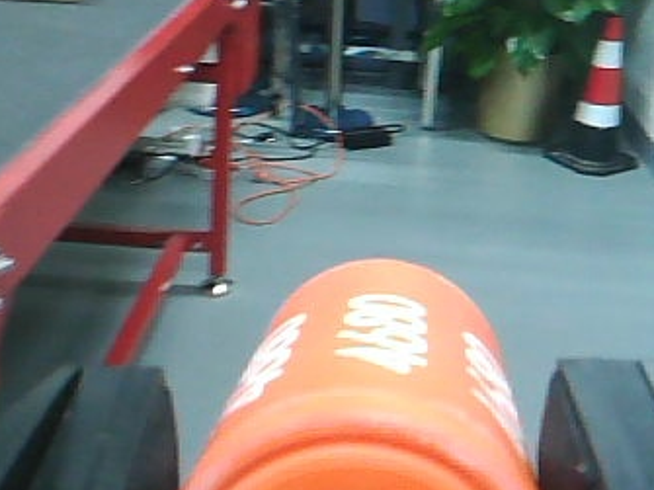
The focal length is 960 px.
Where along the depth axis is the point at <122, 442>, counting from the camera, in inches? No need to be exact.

I'd say 4 in.

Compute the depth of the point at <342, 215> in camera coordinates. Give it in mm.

Estimated at 3591 mm.

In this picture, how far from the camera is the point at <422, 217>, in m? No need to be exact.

The depth is 3.60 m.

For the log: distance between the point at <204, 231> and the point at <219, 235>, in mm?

roughly 194 mm

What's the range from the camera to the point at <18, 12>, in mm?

Around 1540 mm.

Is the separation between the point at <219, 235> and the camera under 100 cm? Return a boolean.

false

